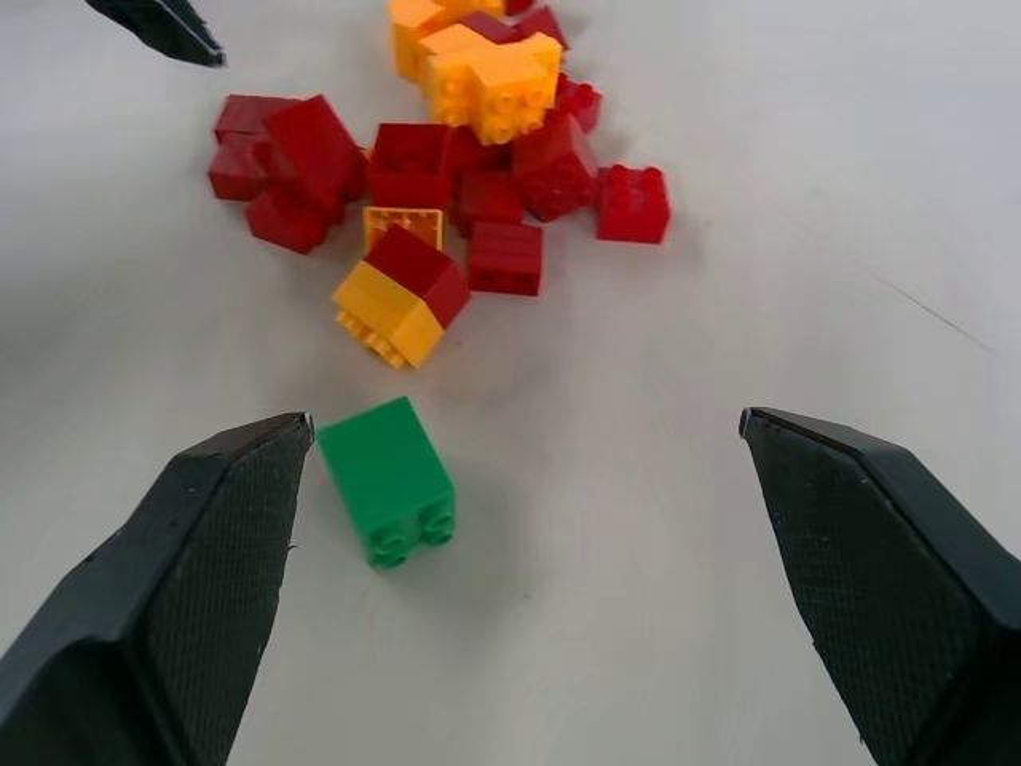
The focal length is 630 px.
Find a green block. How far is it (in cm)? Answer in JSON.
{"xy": [386, 481], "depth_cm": 17.7}
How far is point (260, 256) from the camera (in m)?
0.26
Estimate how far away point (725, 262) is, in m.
0.28
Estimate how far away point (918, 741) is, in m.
0.06
